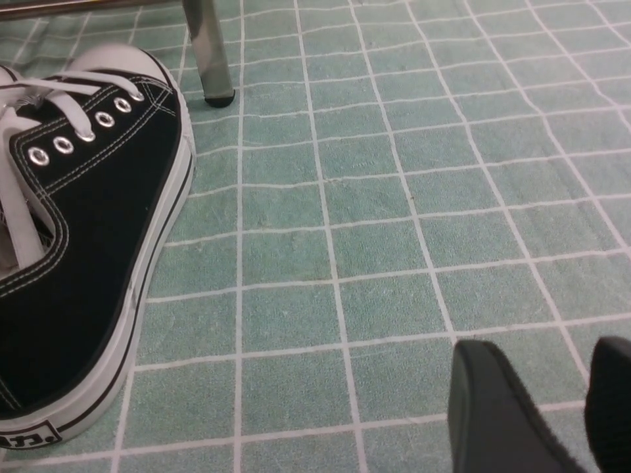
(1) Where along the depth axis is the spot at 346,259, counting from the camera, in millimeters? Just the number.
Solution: 306
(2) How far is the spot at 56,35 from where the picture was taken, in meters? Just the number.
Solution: 0.533
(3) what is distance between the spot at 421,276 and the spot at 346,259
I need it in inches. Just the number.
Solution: 1.5
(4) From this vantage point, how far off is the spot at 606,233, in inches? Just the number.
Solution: 12.0
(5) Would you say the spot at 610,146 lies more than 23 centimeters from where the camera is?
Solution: yes
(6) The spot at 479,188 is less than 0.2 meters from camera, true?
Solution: no
